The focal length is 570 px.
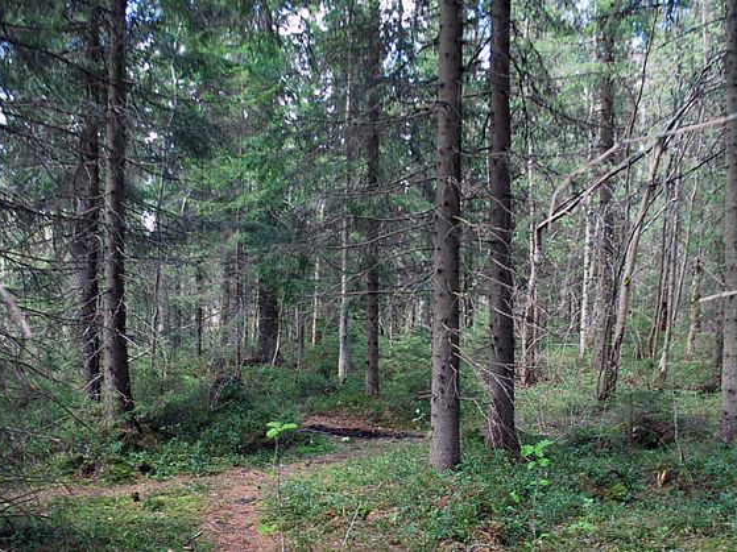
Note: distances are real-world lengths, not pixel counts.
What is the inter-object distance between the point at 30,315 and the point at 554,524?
6047mm

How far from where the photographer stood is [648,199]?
410 centimetres

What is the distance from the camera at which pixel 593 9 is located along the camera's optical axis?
39.2ft

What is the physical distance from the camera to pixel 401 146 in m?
12.9

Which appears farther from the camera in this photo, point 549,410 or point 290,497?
point 549,410

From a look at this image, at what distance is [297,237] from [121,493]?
593 centimetres

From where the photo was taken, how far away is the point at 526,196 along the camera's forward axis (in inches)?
375

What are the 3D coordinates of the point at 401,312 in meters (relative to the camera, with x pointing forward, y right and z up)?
(17.32, 0.97, -1.11)

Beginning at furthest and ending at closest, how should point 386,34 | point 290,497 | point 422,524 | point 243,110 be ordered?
point 243,110
point 386,34
point 290,497
point 422,524

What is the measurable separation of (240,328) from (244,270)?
2.40 m

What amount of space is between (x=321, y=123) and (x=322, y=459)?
6.30 meters

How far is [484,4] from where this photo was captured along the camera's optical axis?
31.5ft

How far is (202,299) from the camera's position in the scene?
1907 cm

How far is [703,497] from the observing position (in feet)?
24.6

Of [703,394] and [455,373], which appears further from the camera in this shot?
[703,394]

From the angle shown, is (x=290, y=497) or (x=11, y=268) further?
(x=290, y=497)

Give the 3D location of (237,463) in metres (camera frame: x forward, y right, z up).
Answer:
(10.61, -2.45, -3.51)

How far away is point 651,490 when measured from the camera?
7.91m

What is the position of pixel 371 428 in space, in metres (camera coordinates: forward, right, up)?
(14.38, 0.05, -3.83)

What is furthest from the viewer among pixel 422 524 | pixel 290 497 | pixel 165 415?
pixel 165 415

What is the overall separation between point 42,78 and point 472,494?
6.82 metres

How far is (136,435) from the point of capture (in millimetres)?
10545

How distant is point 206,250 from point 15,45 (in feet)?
37.0
